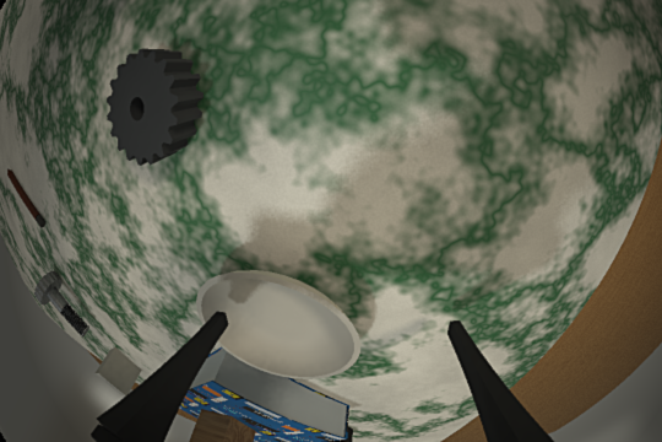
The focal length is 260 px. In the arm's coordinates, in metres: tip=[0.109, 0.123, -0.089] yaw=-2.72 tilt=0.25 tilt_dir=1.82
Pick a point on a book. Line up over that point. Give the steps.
Book: at (265, 402)
Where the gripper would land: (335, 318)
Gap right in the picture ≈ -0.052 m
Gap up in the picture ≈ -0.082 m
Picture right, in the arm's axes = (cos(yaw), sin(yaw)) = (cos(-2.72), sin(-2.72)) = (-0.912, -0.409)
Picture up, in the arm's axes = (-sin(yaw), cos(yaw)) = (0.409, -0.912)
Move = gap right × picture right + gap up × picture up = -0.052 × (-0.912, -0.409) + (-0.082) × (0.409, -0.912) = (0.014, 0.096) m
New position = tip + move = (0.109, 0.123) + (0.014, 0.096) = (0.123, 0.219) m
Length of the move = √(0.014² + 0.096²) = 0.097 m
Lined up to begin with (within 0.02 m)? 0.097 ≥ 0.02, so no
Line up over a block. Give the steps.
Block: at (118, 371)
Where the gripper would land: (335, 318)
Gap right in the picture ≈ -0.319 m
Gap up in the picture ≈ -0.186 m
Picture right, in the arm's axes = (cos(yaw), sin(yaw)) = (cos(-2.72), sin(-2.72)) = (-0.912, -0.409)
Picture up, in the arm's axes = (-sin(yaw), cos(yaw)) = (0.409, -0.912)
Move = gap right × picture right + gap up × picture up = -0.319 × (-0.912, -0.409) + (-0.186) × (0.409, -0.912) = (0.215, 0.300) m
New position = tip + move = (0.109, 0.123) + (0.215, 0.300) = (0.324, 0.423) m
Length of the move = √(0.215² + 0.300²) = 0.369 m
Lined up to begin with (within 0.02 m)? 0.369 ≥ 0.02, so no
